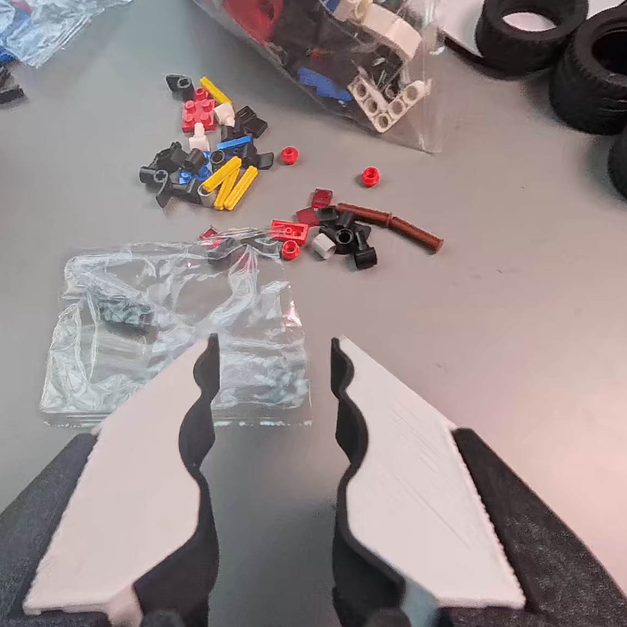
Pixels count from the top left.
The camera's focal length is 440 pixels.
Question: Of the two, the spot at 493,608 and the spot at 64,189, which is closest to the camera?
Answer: Between the spot at 64,189 and the spot at 493,608, the nearer to the camera turns out to be the spot at 493,608.

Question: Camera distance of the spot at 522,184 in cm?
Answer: The camera depth at the spot at 522,184 is 20.5 centimetres.

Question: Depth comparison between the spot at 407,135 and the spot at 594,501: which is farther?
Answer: Checking the spot at 407,135 against the spot at 594,501, the farther from the camera turns out to be the spot at 407,135.

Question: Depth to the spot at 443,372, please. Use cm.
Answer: In this image, the depth of the spot at 443,372 is roughly 17.1 centimetres.

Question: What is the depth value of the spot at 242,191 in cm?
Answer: The depth of the spot at 242,191 is 20.8 centimetres.

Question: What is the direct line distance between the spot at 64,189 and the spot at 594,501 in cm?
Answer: distance from the spot at 64,189 to the spot at 594,501 is roughly 26.2 centimetres

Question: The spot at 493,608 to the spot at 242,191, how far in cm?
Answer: Straight-line distance, the spot at 493,608 to the spot at 242,191: 18.7 centimetres.

